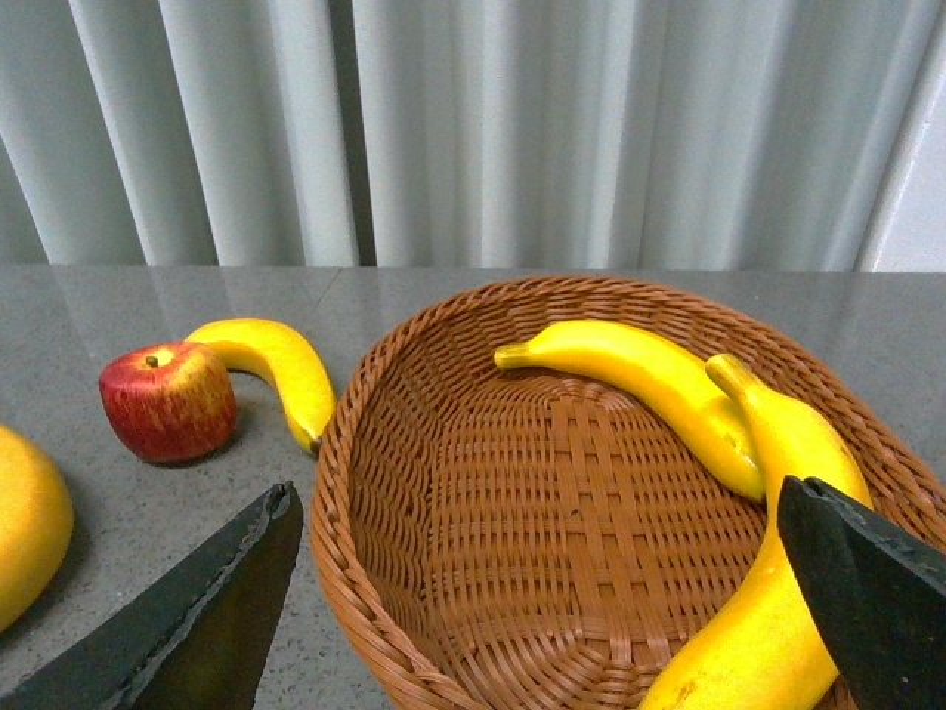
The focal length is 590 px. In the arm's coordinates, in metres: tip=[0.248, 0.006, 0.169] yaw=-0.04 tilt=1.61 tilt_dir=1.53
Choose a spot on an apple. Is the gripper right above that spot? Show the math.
Apple: at (169, 403)
Where the gripper would land: below the image
Gap right in the image ≈ -0.179 m
Gap up in the image ≈ 0.193 m
Image right, in the arm's axes = (cos(yaw), sin(yaw)) = (cos(-0.04), sin(-0.04)) = (0.999, -0.040)
Image up, in the arm's axes = (-sin(yaw), cos(yaw)) = (0.040, 0.999)
Move = gap right * image right + gap up * image up = -0.179 * (0.999, -0.040) + 0.193 * (0.040, 0.999) = (-0.171, 0.200) m
Target = tip + move = (0.248, 0.006) + (-0.171, 0.200) = (0.077, 0.206) m
Length of the move = sqrt((-0.171)^2 + 0.200^2) = 0.263 m
Lined up (within 0.02 m)? 0.263 >= 0.02, so no
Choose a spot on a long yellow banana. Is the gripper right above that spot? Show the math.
Long yellow banana: at (757, 657)
Where the gripper would land: below the image
Gap right in the image ≈ 0.077 m
Gap up in the image ≈ 0.040 m
Image right, in the arm's axes = (cos(yaw), sin(yaw)) = (cos(-0.04), sin(-0.04)) = (0.999, -0.040)
Image up, in the arm's axes = (-sin(yaw), cos(yaw)) = (0.040, 0.999)
Move = gap right * image right + gap up * image up = 0.077 * (0.999, -0.040) + 0.040 * (0.040, 0.999) = (0.079, 0.037) m
Target = tip + move = (0.248, 0.006) + (0.079, 0.037) = (0.327, 0.043) m
Length of the move = sqrt(0.079^2 + 0.037^2) = 0.087 m
Lined up (within 0.02 m)? 0.087 >= 0.02, so no
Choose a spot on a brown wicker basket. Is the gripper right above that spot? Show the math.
Brown wicker basket: at (523, 543)
Where the gripper would land: below the image
Gap right in the image ≈ 0.011 m
Gap up in the image ≈ 0.129 m
Image right, in the arm's axes = (cos(yaw), sin(yaw)) = (cos(-0.04), sin(-0.04)) = (0.999, -0.040)
Image up, in the arm's axes = (-sin(yaw), cos(yaw)) = (0.040, 0.999)
Move = gap right * image right + gap up * image up = 0.011 * (0.999, -0.040) + 0.129 * (0.040, 0.999) = (0.016, 0.128) m
Target = tip + move = (0.248, 0.006) + (0.016, 0.128) = (0.264, 0.134) m
Length of the move = sqrt(0.016^2 + 0.128^2) = 0.129 m
Lined up (within 0.02 m)? 0.129 >= 0.02, so no
